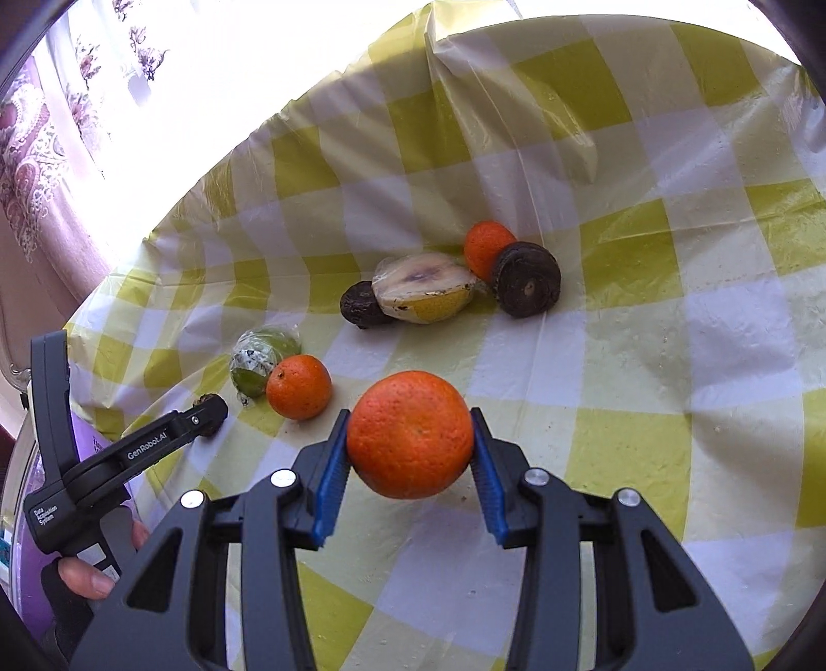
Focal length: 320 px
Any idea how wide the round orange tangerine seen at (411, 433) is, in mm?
Around 40 mm across.

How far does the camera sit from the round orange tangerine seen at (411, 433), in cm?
The round orange tangerine seen at (411, 433) sits about 9.1 cm away.

